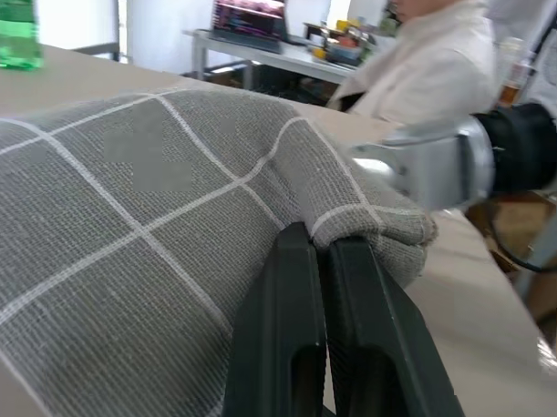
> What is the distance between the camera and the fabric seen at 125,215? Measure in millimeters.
The depth is 89 millimeters.
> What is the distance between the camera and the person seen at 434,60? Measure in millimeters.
The depth is 735 millimeters.
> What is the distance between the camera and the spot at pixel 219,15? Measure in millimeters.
The depth is 1394 millimeters.
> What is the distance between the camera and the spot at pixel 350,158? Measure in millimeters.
The depth is 97 millimeters.
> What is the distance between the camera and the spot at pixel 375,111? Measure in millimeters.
The depth is 812 millimeters.
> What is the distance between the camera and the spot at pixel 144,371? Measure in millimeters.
The depth is 70 millimeters.
